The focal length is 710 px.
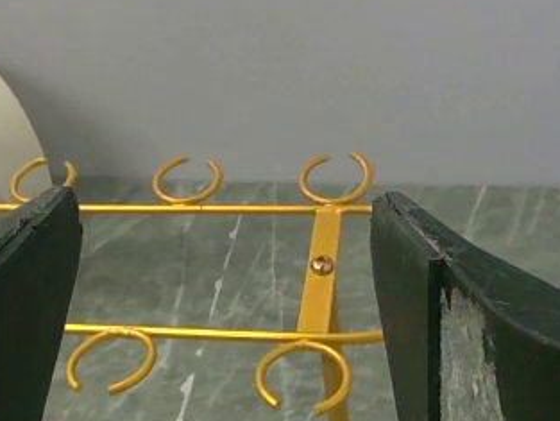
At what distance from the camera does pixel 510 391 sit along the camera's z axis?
0.079 m

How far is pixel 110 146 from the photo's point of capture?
871mm

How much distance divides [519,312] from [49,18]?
2.498 feet

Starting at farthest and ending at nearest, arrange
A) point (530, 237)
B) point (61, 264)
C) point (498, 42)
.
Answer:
point (530, 237) > point (498, 42) > point (61, 264)

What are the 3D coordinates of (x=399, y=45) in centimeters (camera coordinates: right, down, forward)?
(12.2, -16.8, 70.8)

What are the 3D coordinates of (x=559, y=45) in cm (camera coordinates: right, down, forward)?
(27.1, -16.0, 67.8)

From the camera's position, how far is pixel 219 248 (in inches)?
31.02

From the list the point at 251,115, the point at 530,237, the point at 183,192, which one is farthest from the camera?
the point at 183,192

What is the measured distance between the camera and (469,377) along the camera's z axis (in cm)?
9.3

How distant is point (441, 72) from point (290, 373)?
1.094ft

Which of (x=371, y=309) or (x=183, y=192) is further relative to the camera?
(x=183, y=192)

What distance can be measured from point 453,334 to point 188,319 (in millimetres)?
641

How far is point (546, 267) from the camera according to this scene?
2.365ft

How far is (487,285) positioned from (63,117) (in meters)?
0.822

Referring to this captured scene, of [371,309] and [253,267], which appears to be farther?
[253,267]

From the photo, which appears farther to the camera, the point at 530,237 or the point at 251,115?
the point at 251,115

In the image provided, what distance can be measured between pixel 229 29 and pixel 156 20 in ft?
0.265

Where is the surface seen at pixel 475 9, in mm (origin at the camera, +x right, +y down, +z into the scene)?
(188, -193, 667)

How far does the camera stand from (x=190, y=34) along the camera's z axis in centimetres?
74.0

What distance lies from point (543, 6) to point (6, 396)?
2.148ft

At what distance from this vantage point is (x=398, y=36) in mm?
701

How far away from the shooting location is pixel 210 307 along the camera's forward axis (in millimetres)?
728

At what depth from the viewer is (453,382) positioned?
0.099 meters
